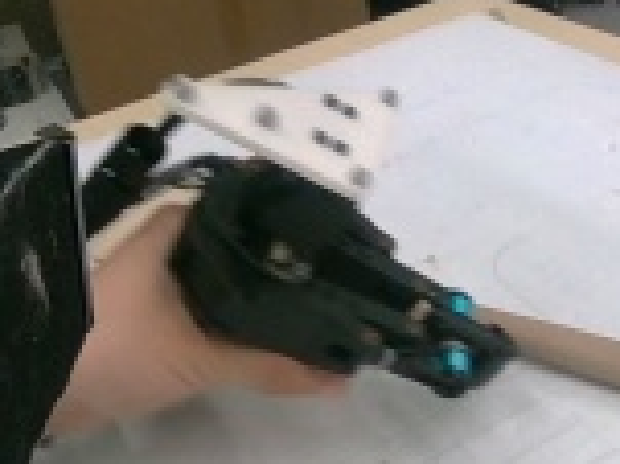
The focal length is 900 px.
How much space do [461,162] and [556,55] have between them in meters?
0.181

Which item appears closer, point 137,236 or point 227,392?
point 137,236

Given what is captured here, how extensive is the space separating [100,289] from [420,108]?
363 mm

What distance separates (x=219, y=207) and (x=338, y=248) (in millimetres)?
56

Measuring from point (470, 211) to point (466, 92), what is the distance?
168mm

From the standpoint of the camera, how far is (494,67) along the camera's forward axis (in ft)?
2.262

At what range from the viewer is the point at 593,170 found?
0.535 m

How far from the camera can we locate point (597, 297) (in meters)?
0.436

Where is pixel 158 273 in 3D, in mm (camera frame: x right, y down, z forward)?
(-56, 15, 337)

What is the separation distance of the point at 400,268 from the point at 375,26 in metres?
0.502

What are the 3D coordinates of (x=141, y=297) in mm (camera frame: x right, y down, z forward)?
(-62, 24, 335)

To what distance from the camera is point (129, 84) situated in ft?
6.715

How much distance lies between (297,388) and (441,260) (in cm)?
16.4

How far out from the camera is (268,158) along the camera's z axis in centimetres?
28.1

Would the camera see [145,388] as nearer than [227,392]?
Yes

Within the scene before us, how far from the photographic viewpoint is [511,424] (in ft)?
1.237

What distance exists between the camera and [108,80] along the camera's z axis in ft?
6.655

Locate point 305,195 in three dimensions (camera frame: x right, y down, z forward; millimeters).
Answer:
(-1, -13, 301)

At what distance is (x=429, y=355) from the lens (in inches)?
13.67

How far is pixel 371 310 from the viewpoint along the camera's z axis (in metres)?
0.339
